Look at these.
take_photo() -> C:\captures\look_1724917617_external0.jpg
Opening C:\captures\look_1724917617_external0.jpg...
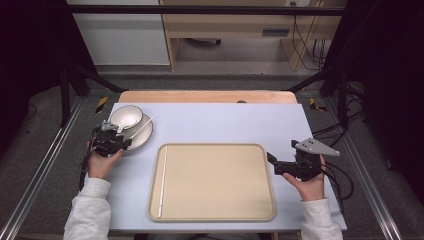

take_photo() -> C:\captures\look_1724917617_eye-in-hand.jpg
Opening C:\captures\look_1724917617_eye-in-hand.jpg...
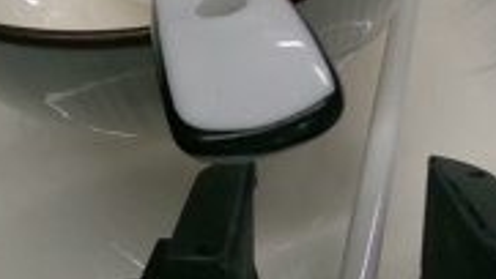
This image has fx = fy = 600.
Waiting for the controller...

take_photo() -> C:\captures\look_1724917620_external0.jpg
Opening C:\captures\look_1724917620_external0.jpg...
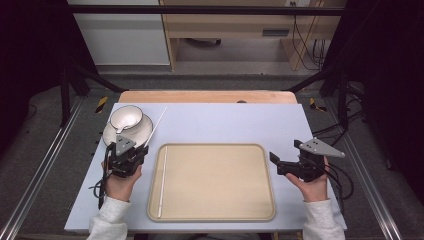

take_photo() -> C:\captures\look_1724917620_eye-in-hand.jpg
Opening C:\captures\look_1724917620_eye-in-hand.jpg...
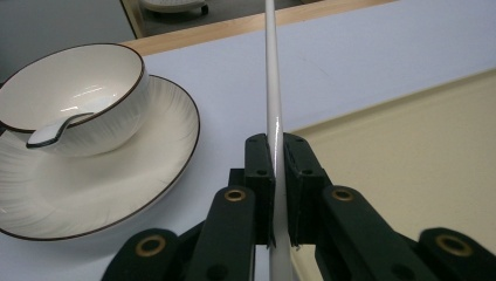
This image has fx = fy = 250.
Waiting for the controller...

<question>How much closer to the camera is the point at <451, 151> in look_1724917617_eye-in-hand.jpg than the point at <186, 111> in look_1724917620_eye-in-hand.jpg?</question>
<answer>0.109 meters.</answer>
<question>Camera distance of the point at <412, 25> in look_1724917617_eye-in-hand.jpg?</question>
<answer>0.159 meters.</answer>
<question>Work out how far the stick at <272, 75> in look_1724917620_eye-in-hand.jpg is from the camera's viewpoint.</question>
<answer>0.140 meters.</answer>
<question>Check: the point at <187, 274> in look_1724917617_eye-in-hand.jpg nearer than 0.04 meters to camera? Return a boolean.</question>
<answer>False</answer>
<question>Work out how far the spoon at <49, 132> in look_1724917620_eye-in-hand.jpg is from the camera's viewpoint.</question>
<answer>0.151 meters.</answer>
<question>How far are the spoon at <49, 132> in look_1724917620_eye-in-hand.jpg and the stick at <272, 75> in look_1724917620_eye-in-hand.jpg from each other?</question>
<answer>0.137 meters.</answer>
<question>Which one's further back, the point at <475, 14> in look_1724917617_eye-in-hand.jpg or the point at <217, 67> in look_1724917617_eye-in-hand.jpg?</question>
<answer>The point at <475, 14> in look_1724917617_eye-in-hand.jpg.</answer>
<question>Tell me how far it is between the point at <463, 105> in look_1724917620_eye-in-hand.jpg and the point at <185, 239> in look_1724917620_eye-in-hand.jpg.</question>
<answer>0.326 meters.</answer>
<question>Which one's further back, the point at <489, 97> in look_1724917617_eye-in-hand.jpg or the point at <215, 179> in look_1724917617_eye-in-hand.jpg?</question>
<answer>The point at <489, 97> in look_1724917617_eye-in-hand.jpg.</answer>
